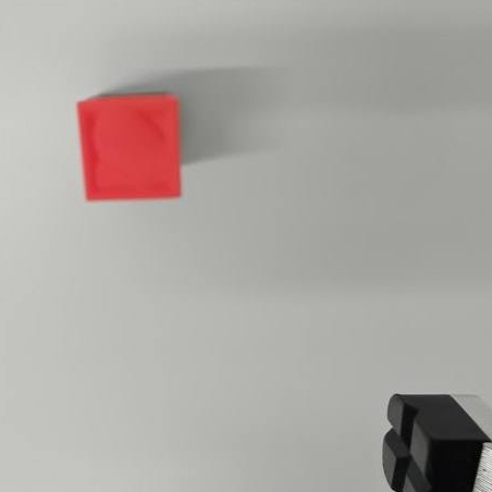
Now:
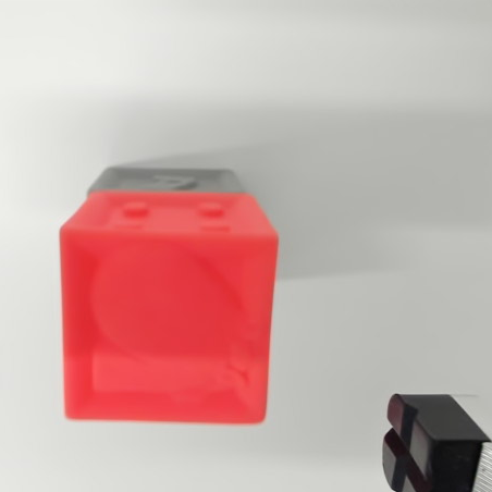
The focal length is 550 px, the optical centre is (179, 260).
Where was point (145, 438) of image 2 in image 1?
[133, 269]
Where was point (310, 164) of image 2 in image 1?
[218, 85]
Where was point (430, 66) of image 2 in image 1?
[282, 21]
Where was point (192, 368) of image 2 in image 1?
[144, 170]
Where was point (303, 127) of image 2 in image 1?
[212, 63]
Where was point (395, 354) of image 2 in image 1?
[282, 203]
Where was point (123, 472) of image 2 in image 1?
[121, 294]
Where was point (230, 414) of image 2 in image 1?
[164, 193]
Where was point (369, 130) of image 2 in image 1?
[251, 62]
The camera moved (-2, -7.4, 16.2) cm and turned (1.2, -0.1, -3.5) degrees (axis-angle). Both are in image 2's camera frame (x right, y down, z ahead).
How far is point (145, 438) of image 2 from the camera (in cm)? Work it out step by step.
Same point in image 1: (133, 269)
Lens distortion: small
Without the rotation = (133, 269) rotated by (-1.2, 0.1, 3.5) degrees = (133, 278)
Parallax in y = 278 - 438 = -160 px
Pixels from centre = 278 - 260 = 18 px
Depth = (focal length * move down - pixels from centre * move ahead) / parallax = (550 * (-7.4) - 18 * 16.2) / (-160) = (-4070 - 291.6) / (-160) = -4361.6 / (-160) = 27.3 cm
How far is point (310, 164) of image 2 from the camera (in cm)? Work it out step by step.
Same point in image 1: (218, 85)
Lens distortion: small
Without the rotation = (218, 85) rotated by (-1.2, 0.1, 3.5) degrees = (229, 100)
Parallax in x = 229 - 310 = -81 px
Pixels from centre = 229 - 179 = 50 px
Depth = (focal length * move right - pixels from centre * move ahead) / parallax = (550 * (-2) - 50 * 16.2) / (-81) = (-1100 - 810) / (-81) = -1910 / (-81) = 23.6 cm
